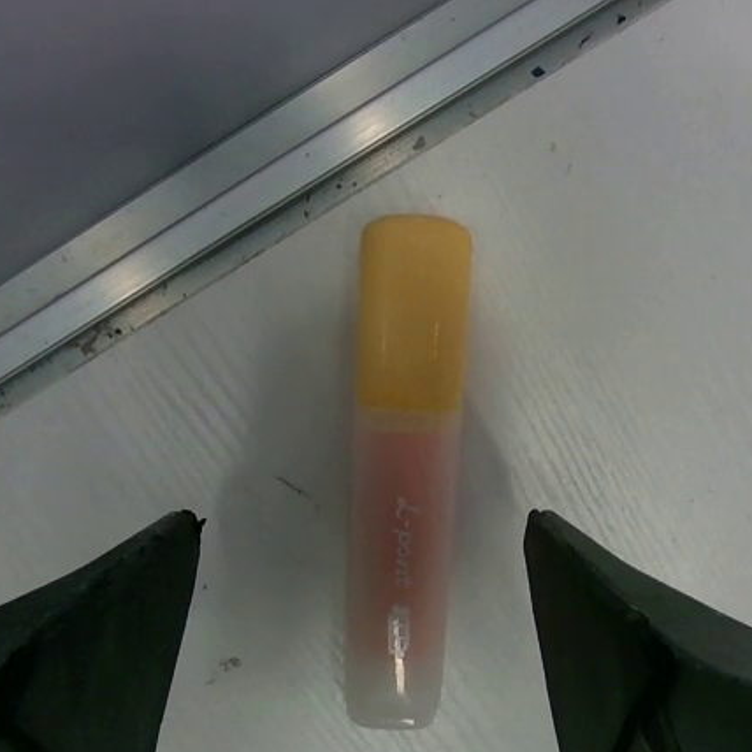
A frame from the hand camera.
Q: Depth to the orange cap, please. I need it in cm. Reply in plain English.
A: Looks like 14.1 centimetres.
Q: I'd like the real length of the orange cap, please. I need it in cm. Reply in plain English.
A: Probably 4.0 centimetres.
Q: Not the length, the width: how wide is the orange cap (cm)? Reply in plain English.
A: Around 2.3 centimetres across.
